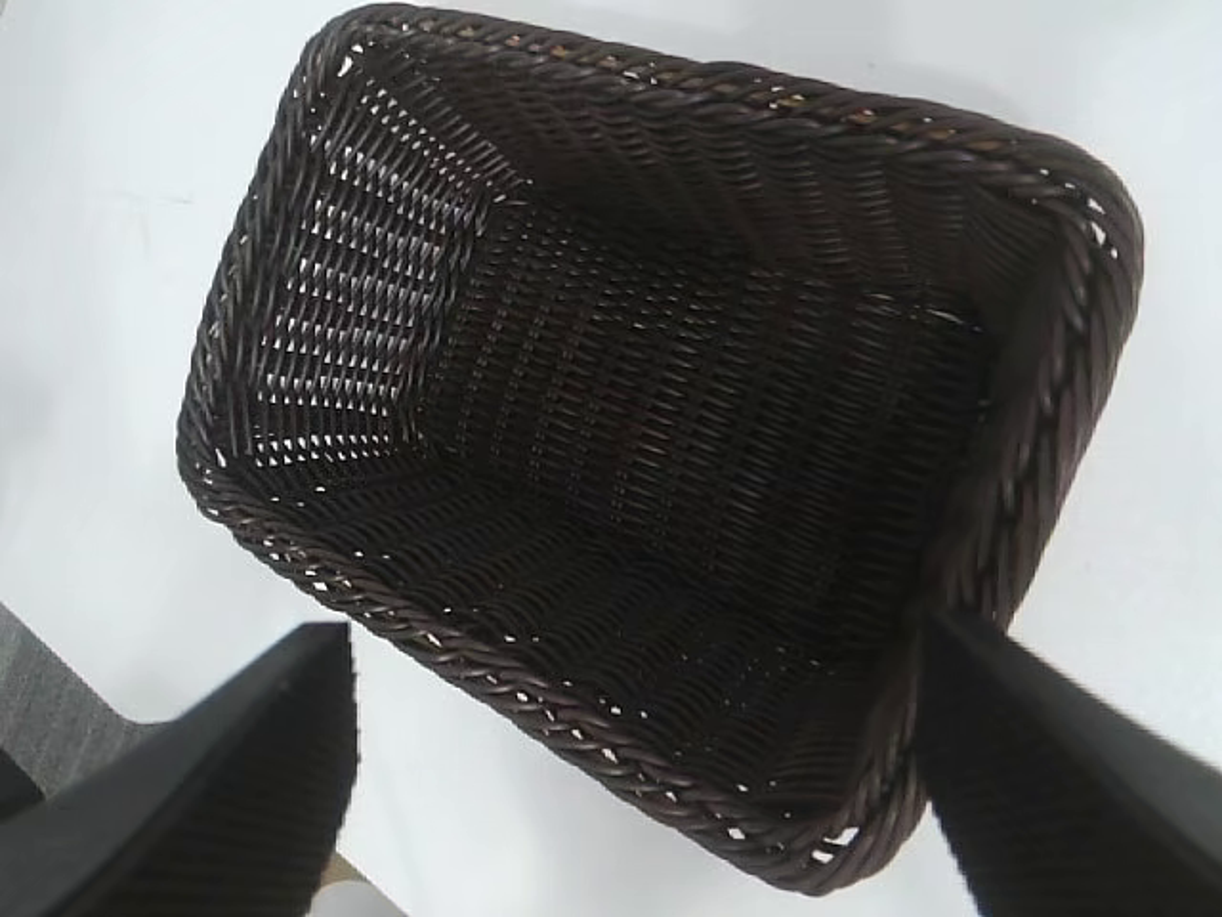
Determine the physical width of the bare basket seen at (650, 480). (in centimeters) 19.2 cm
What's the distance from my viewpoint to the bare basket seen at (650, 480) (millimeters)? 367 mm
